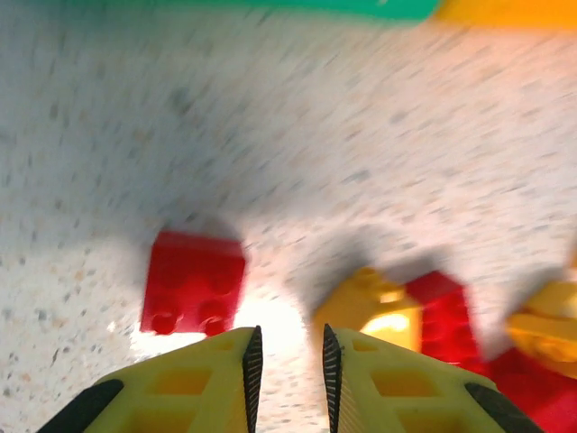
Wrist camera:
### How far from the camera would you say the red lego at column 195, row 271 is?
4.5 inches

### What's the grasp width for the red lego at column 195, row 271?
1.2 inches

